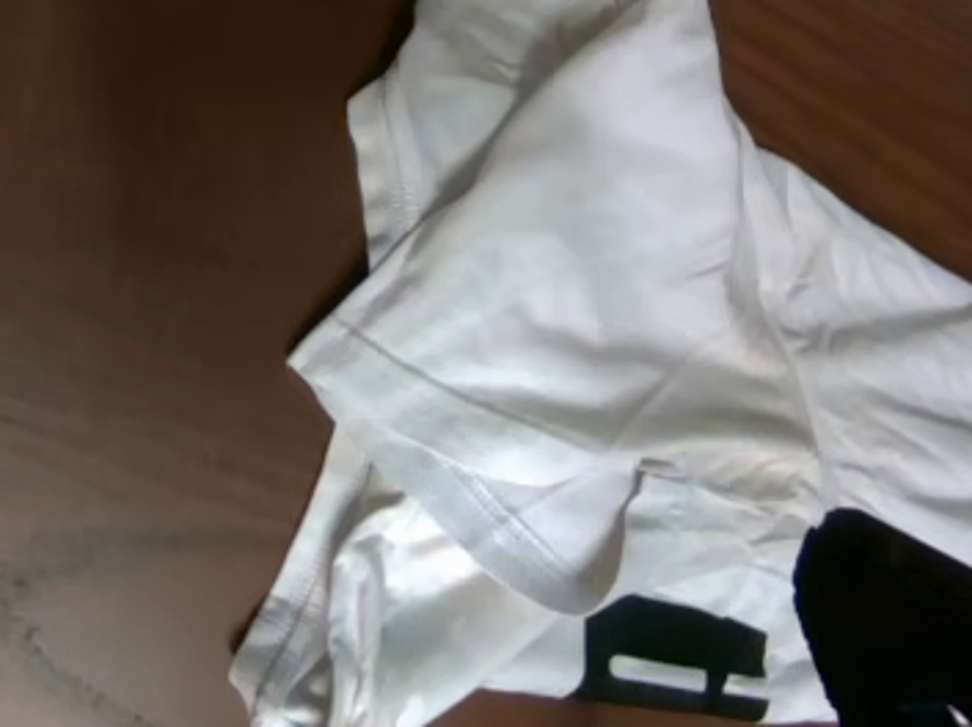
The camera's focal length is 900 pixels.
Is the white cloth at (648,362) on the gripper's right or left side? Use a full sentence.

The white cloth at (648,362) lies to the gripper's right.

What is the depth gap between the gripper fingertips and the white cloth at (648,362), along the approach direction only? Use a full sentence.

Projected onto the approach axis, the distance from the fingertips to the white cloth at (648,362) comes to 7.7 inches.

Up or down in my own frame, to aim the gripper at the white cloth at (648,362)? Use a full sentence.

In the gripper's frame, the vertical direction toward the white cloth at (648,362) is down.

